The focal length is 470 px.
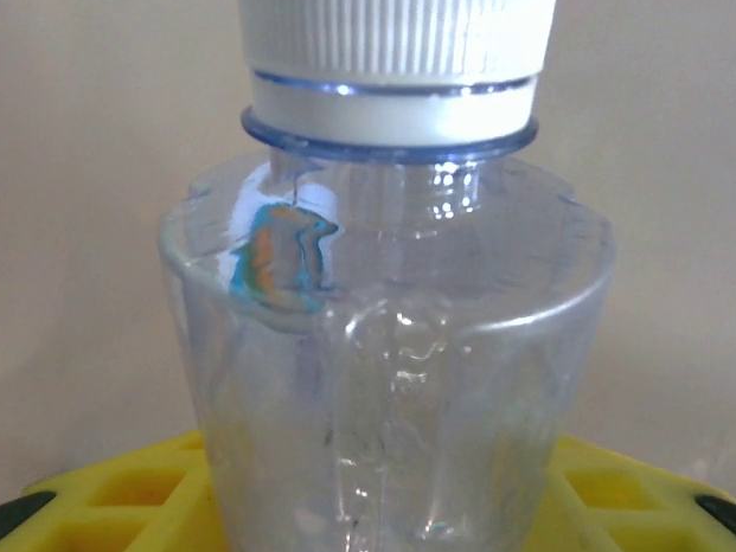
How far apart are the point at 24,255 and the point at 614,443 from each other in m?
0.309

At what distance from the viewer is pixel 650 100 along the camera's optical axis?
0.384 ft

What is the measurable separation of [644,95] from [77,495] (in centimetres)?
14.4

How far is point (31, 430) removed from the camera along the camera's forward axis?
353mm

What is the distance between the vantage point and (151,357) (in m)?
0.250

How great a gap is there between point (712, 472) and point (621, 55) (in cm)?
12.9

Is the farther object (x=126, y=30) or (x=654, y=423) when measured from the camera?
(x=126, y=30)

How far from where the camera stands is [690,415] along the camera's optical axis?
0.466ft

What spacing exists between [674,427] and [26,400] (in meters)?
0.399

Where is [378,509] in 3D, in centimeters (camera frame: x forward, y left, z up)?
(4.5, -0.1, -2.3)

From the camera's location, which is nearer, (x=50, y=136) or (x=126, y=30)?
(x=126, y=30)

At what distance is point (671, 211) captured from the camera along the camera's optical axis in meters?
0.124

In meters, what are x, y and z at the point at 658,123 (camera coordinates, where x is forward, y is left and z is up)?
(0.118, -0.074, 0.039)

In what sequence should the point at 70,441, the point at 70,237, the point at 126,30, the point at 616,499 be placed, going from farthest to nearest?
1. the point at 70,441
2. the point at 70,237
3. the point at 126,30
4. the point at 616,499

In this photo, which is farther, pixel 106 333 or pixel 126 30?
pixel 106 333

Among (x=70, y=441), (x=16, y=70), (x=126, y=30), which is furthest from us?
(x=70, y=441)

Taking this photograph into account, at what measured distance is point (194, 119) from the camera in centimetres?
17.8

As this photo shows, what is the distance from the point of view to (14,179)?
242 mm

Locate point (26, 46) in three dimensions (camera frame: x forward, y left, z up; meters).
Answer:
(0.201, 0.149, 0.100)

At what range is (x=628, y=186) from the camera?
0.414 ft

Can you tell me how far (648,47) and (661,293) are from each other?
2.58 inches

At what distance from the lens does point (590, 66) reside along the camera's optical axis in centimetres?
12.0

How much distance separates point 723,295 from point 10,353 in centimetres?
39.9
